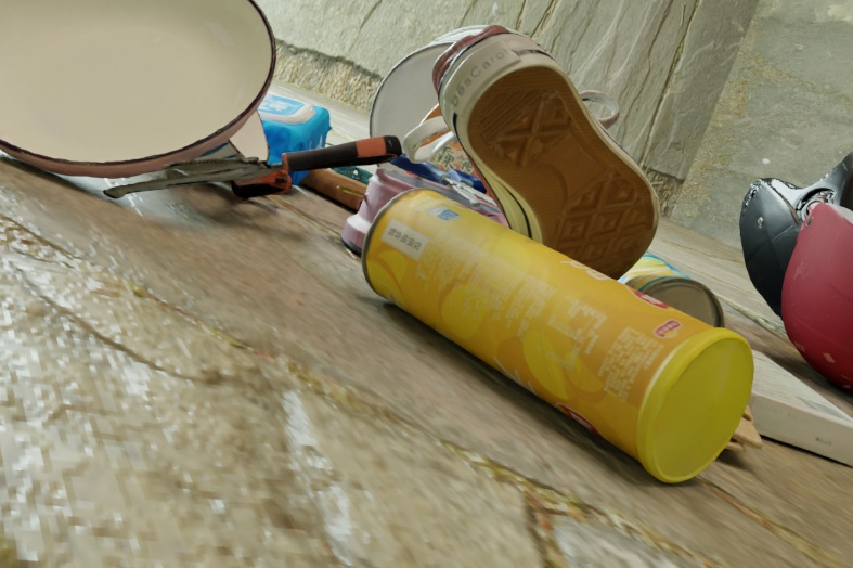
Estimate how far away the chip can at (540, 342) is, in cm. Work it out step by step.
Opposite edges: (385, 204), (733, 436)
True size across the view ~ 20.9 cm
Apparent size = sqrt((733 - 385)**2 + (436 - 204)**2) = 418 px
Focal length ~ 990 px
Distance from the camera = focal length * true size / apparent size = 990 * 20.9 / 418 = 49.5 cm
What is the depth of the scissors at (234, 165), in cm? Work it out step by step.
Opposite edges: (108, 188), (401, 149)
True size across the view ~ 19.1 cm
Apparent size = sqrt((401 - 108)**2 + (188 - 149)**2) = 296 px
Distance from the camera = focal length * true size / apparent size = 990 * 19.1 / 296 = 63.9 cm
